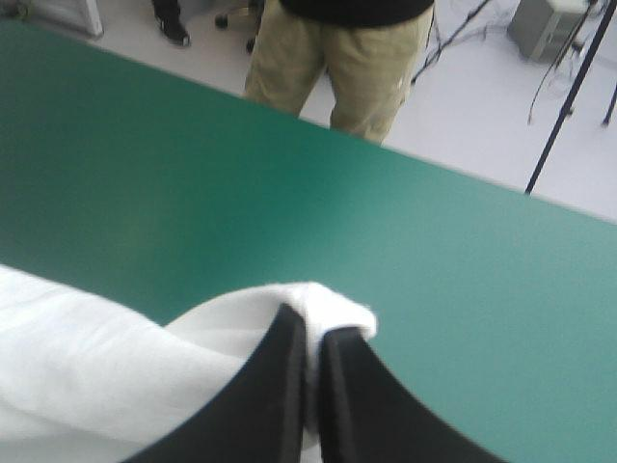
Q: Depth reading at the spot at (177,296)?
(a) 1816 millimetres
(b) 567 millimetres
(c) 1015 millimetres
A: b
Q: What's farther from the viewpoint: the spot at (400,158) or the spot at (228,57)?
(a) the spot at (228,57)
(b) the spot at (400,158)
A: a
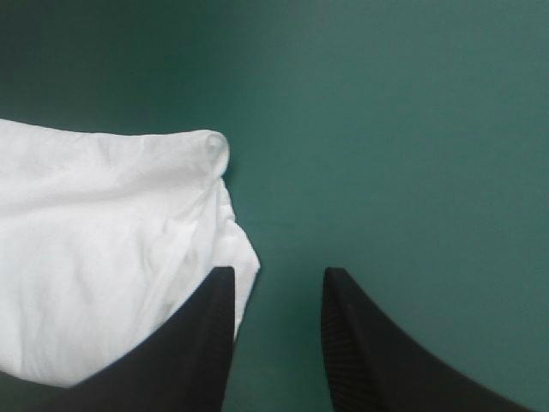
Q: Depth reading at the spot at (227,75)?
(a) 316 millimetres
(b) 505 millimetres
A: a
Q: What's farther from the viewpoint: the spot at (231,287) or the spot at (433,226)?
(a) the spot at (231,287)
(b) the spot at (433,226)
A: b
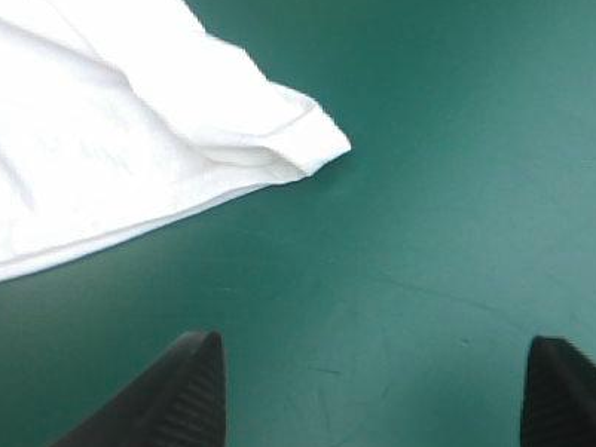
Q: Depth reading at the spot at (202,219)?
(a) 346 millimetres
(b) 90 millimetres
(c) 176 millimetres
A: a
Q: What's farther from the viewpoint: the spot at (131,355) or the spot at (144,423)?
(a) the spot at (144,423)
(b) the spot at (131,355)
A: b
